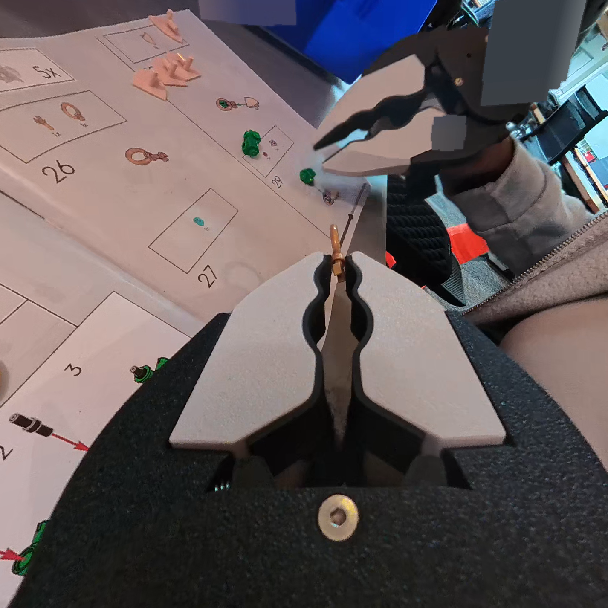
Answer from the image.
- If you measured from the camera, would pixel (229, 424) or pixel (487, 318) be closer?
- Closer: pixel (229, 424)
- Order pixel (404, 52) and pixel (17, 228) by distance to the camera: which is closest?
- Going with pixel (17, 228).
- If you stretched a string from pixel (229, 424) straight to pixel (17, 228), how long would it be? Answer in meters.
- Close to 0.103 meters.
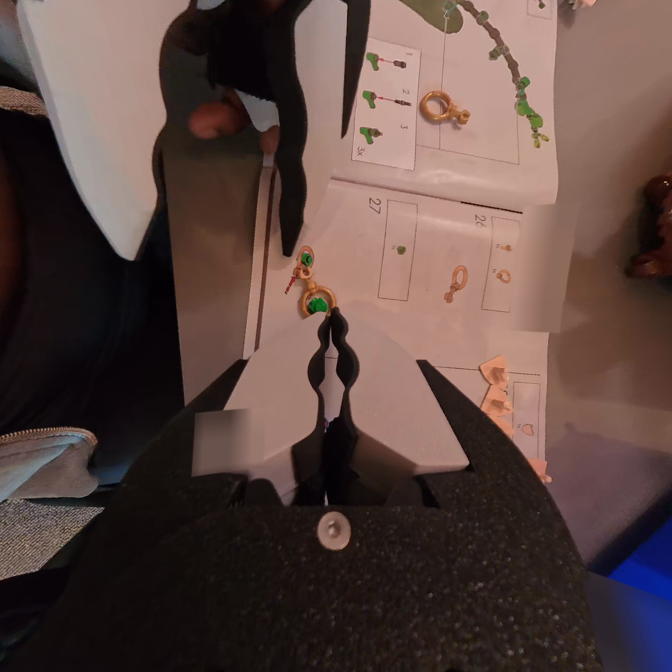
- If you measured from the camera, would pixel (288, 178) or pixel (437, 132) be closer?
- Closer: pixel (288, 178)
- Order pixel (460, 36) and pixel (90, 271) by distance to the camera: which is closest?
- Going with pixel (460, 36).
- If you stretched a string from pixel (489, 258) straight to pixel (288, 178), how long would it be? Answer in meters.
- Close to 0.122 meters.
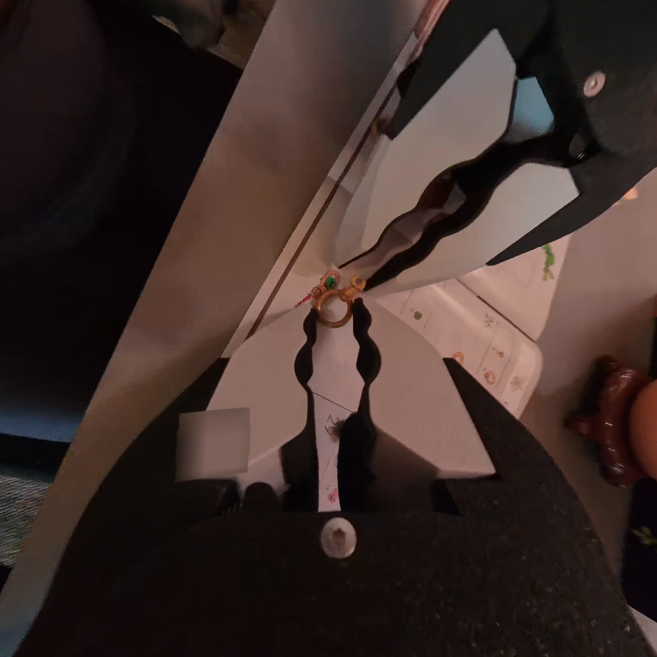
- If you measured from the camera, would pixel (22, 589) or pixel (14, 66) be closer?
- Closer: pixel (22, 589)
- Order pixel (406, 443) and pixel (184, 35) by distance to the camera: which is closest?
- Going with pixel (406, 443).
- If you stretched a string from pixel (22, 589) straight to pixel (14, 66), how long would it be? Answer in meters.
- Close to 0.230 meters.
